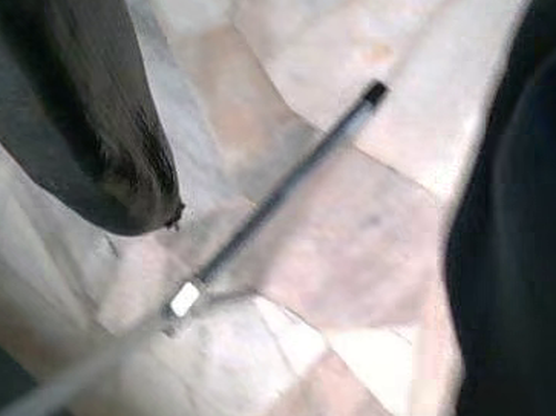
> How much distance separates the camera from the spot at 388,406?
921 mm
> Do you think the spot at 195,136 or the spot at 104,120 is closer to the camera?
the spot at 104,120
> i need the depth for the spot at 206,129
901 mm
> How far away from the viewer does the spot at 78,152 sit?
72 mm
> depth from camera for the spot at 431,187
779 mm
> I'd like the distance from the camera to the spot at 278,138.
853 mm
